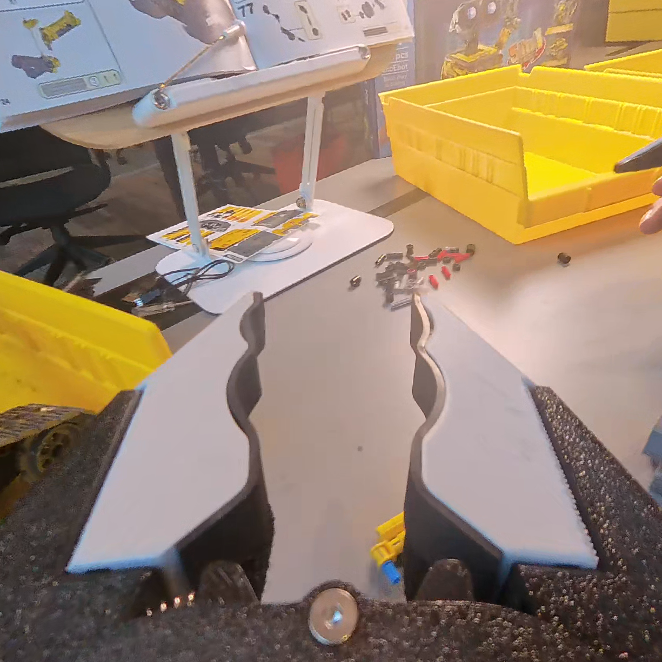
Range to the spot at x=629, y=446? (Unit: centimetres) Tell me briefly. The z-distance from the camera to the spot at x=629, y=446 is 22.3 centimetres.
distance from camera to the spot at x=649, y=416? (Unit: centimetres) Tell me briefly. The range from the camera to the spot at x=649, y=416 is 23.6 centimetres.
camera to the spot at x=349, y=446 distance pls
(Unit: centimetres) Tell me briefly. The distance between the lens and the spot at x=349, y=446 is 25.2 centimetres.
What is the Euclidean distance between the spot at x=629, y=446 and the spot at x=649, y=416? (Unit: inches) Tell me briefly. The spot at x=629, y=446 and the spot at x=649, y=416 sit about 1.1 inches from each other.
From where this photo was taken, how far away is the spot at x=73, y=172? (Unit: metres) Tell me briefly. The z-distance from the camera to the spot at x=73, y=172 is 1.863 metres.
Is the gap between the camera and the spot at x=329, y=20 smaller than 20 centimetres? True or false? false
